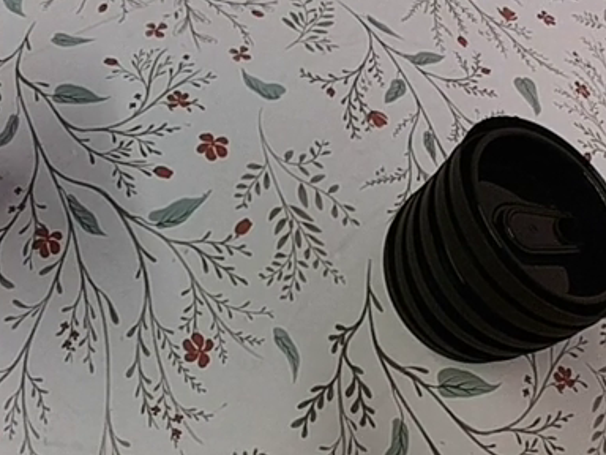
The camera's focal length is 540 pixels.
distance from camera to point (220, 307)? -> 23.5 centimeters
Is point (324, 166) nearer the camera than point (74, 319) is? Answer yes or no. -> No
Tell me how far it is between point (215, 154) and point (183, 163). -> 1.7 centimeters
